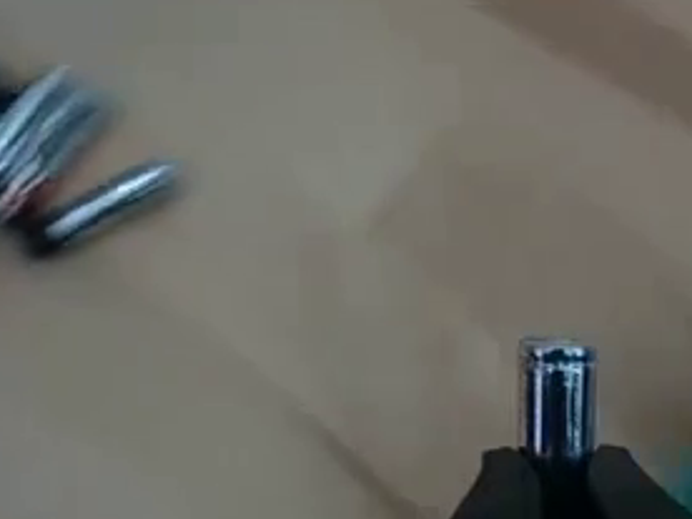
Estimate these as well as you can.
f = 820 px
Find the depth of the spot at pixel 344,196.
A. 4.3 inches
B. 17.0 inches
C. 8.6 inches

C.

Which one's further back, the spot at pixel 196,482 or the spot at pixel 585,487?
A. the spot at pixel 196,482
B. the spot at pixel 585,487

A.

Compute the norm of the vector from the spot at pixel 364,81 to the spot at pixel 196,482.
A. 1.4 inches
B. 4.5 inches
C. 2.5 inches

B.

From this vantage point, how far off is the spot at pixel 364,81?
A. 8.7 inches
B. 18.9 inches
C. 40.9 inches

A.

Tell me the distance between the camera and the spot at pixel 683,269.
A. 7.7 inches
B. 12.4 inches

A.

